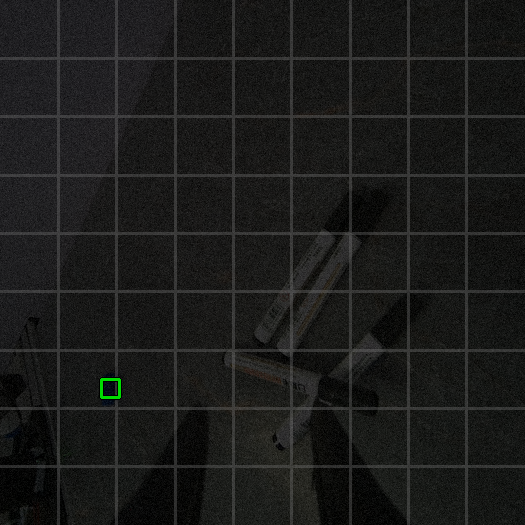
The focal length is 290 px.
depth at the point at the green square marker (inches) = 14.6
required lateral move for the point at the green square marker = left
